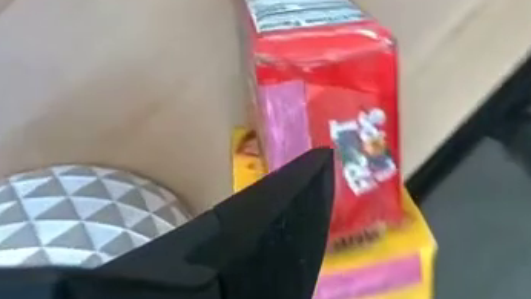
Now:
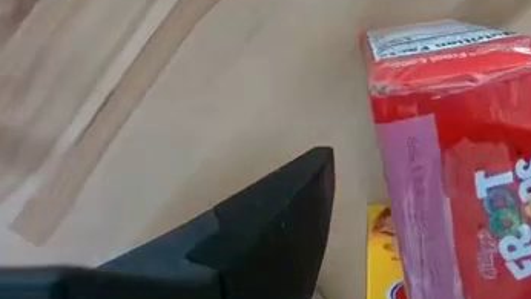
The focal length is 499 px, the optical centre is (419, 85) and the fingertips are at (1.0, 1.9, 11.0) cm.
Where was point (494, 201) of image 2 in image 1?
[343, 141]
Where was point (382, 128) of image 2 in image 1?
[262, 88]
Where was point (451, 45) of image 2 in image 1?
[318, 22]
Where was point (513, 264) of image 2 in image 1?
[353, 183]
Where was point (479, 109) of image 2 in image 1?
[335, 77]
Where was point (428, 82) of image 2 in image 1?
[299, 55]
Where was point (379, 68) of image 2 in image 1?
[260, 40]
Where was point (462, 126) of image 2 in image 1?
[321, 89]
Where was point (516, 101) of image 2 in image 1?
[362, 72]
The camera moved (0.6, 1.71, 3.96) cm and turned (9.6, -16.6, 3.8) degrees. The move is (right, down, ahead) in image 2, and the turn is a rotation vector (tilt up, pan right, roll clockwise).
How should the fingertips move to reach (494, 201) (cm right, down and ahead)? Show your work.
Match in image 1: (343, 141)
Lens distortion: small
Without the rotation = (343, 141) rotated by (-9.6, 16.6, -3.8) degrees = (496, 229)
Shift in y = 229 - 201 = 28 px
Pixels from centre = 229 - 85 = 144 px
Depth = (focal length · move down - pixels from centre · move ahead) / shift = (499 · 1.71 - 144 · 3.96) / 28 = (853.29 - 570.24) / 28 = 283.05 / 28 = 10.1 cm
Right of the camera = (x - centre x) · depth / focal length = (494 - 419) · 10.1 / 499 = 1.5 cm
Down from the camera = (y - centre y) · depth / focal length = (201 - 85) · 10.1 / 499 = 2.3 cm
Offset = (right, down, depth) - fingertips = (1.5, 2.3, 10.1) - (1.0, 1.9, 11.0) = (0.5, 0.4, -0.9) cm
Would closing now pinch that exact spot? yes
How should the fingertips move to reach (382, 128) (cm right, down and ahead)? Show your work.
Match in image 1: (262, 88)
Lens distortion: small
Without the rotation = (262, 88) rotated by (-9.6, 16.6, -3.8) degrees = (414, 176)
Shift in y = 176 - 128 = 48 px
Pixels from centre = 176 - 85 = 91 px
Depth = (focal length · move down - pixels from centre · move ahead) / shift = (499 · 1.71 - 91 · 3.96) / 48 = (853.29 - 360.36) / 48 = 492.93 / 48 = 10.3 cm
Right of the camera = (x - centre x) · depth / focal length = (382 - 419) · 10.3 / 499 = -0.8 cm
Down from the camera = (y - centre y) · depth / focal length = (128 - 85) · 10.3 / 499 = 0.9 cm
Offset = (right, down, depth) - fingertips = (-0.8, 0.9, 10.3) - (1.0, 1.9, 11.0) = (-1.8, -1.0, -0.7) cm
Would closing now pinch that exact spot? maybe
